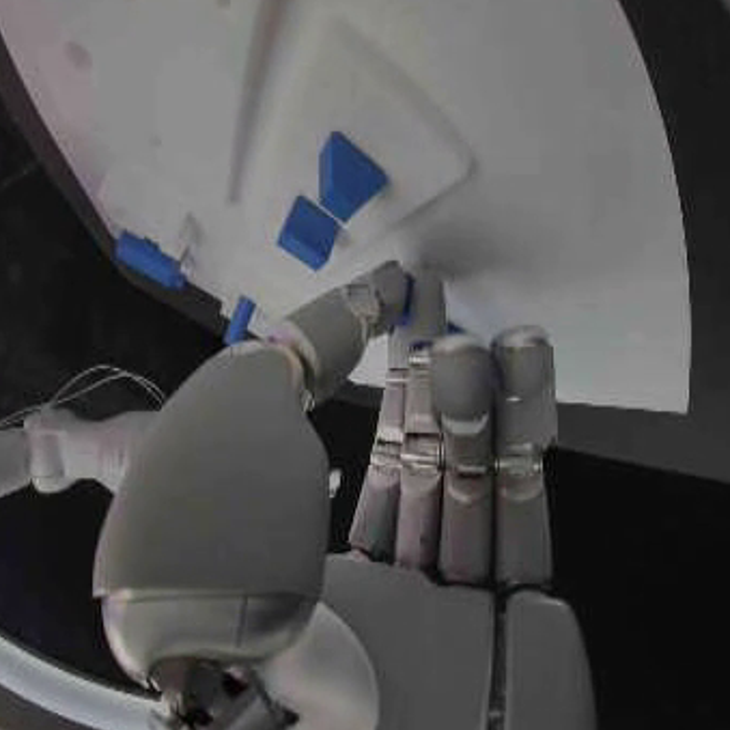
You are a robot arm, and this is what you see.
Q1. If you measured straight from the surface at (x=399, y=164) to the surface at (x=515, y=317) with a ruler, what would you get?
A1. 3.5 inches.

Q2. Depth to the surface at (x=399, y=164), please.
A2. 3.3 inches.

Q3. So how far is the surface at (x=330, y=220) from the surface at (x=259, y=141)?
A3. 1.5 inches.

